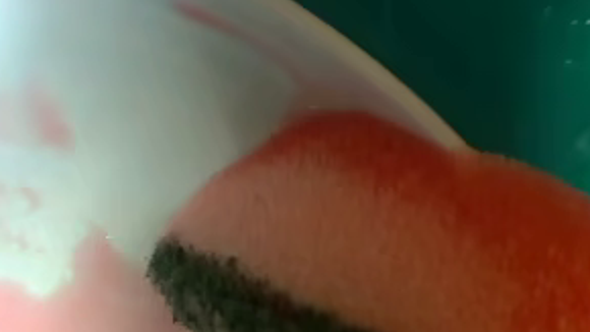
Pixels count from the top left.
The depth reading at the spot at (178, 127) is 9 cm.
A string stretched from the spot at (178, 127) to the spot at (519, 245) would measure 4 cm.
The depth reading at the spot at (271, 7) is 8 cm.
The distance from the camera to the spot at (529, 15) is 8 cm.
